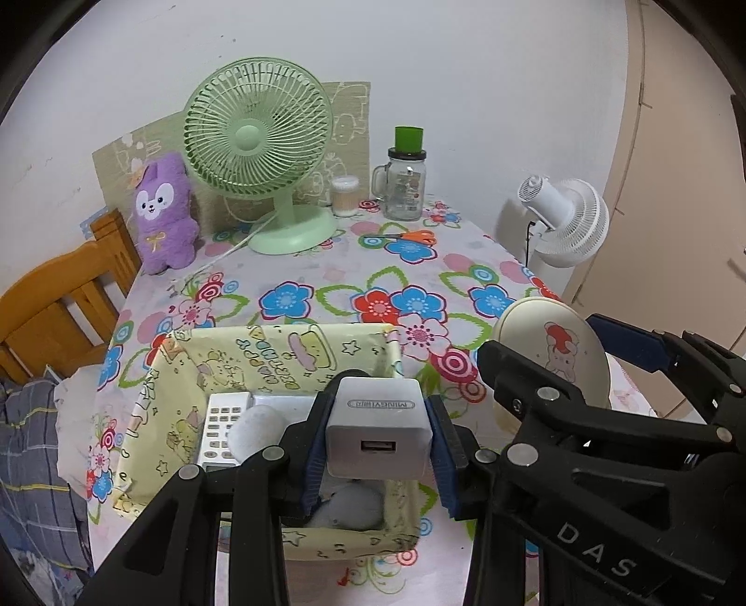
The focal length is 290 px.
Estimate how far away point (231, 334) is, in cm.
20.3
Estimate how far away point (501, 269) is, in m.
0.432
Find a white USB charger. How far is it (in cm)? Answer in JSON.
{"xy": [378, 431], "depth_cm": 9.1}
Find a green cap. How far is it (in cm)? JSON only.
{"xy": [409, 140], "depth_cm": 42.7}
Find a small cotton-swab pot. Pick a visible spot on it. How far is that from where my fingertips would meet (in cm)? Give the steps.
Where the fingertips would meet: pixel (375, 400), depth: about 13.1 cm
Small cotton-swab pot: pixel (344, 196), depth: about 52.2 cm
Forward = object depth - fingertip depth = 52.2 - 13.1 = 39.1 cm
Right of the fingertips: about -6.2 cm
Down from the fingertips: about -29.0 cm
Straight-line distance = sqrt(forward^2 + right^2 + down^2) = sqrt(39.1^2 + (-6.2)^2 + (-29.0)^2) = 49.1 cm
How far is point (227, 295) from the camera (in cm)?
38.1
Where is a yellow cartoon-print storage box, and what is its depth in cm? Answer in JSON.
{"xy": [261, 347], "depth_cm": 21.2}
